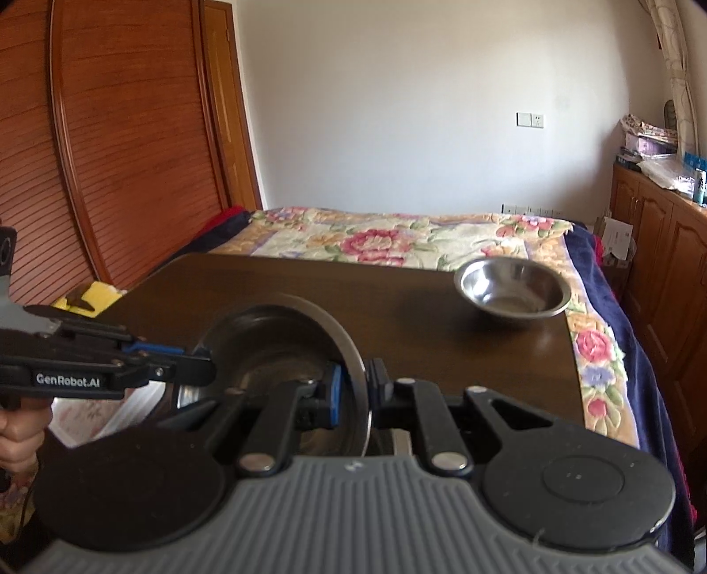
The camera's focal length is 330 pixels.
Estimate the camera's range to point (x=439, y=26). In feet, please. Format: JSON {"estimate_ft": 4.7}
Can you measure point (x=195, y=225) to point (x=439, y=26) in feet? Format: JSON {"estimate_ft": 5.7}
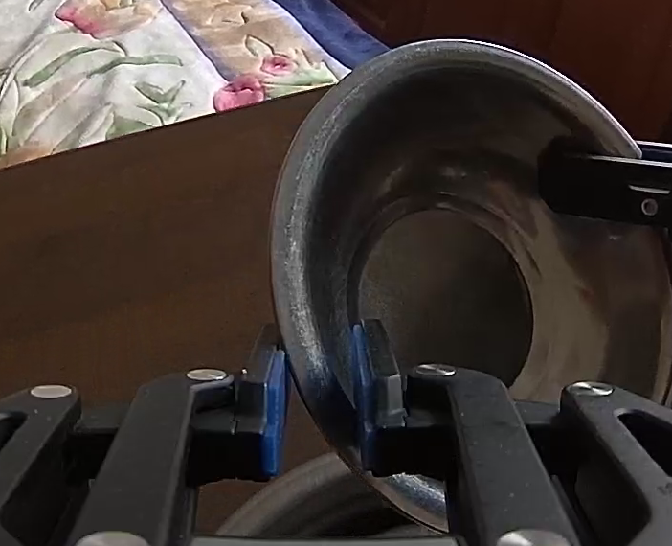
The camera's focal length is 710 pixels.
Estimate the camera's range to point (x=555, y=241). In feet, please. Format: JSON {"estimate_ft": 0.7}
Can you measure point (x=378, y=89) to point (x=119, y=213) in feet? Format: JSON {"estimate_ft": 0.8}
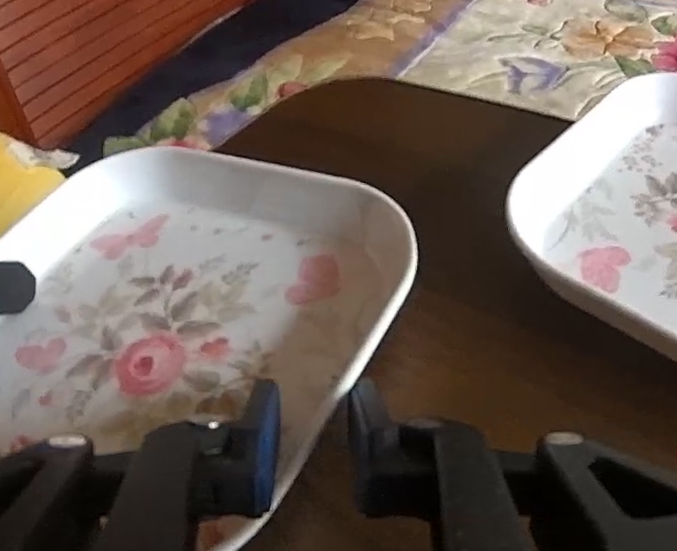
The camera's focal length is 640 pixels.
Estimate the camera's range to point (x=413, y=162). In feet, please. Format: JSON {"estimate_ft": 0.9}
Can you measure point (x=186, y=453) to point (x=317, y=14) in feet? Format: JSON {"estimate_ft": 2.9}
